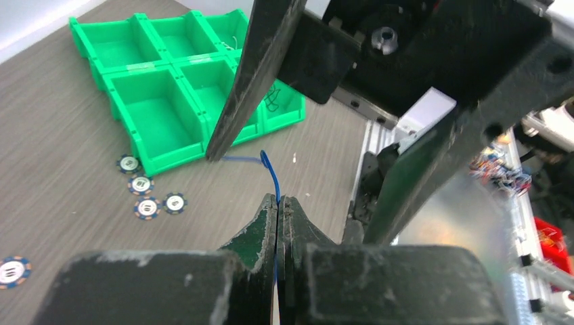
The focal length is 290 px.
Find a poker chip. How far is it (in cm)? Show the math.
Pixel: (15, 264)
Edge pixels: (15, 256), (15, 286)
Apparent size = 286 − 256 = 30 px
Actual size ≈ 3.9 cm
Depth = focal length × actual size / apparent size = 290 × 3.9 / 30 = 37.7 cm
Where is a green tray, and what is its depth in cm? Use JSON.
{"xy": [164, 61], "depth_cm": 54.9}
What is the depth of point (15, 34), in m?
0.542
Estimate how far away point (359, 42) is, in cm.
15.3
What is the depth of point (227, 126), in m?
0.137
